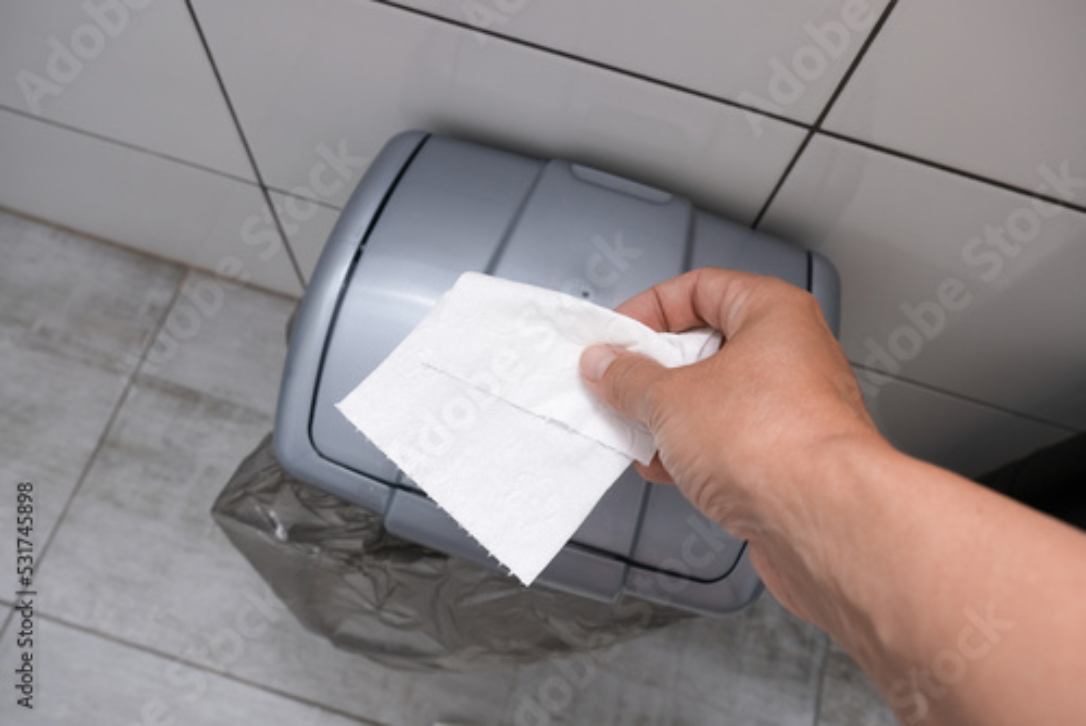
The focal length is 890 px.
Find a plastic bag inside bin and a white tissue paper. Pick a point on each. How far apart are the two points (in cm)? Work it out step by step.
Plastic bag inside bin: pixel (405, 585), depth ≈ 55.9 cm
White tissue paper: pixel (511, 411), depth ≈ 40.2 cm
Gap across the image ≈ 13.8 cm
Depth gap = 55.9 - 40.2 = 15.7 cm
Total distance = √(gap across the image² + depth gap²) = √(13.8² + 15.7²) = 20.9 cm
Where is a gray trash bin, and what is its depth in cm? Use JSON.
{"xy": [522, 244], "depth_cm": 45.3}
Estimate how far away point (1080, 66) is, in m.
0.38
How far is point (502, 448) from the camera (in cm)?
39.7
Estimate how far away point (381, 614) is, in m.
0.58
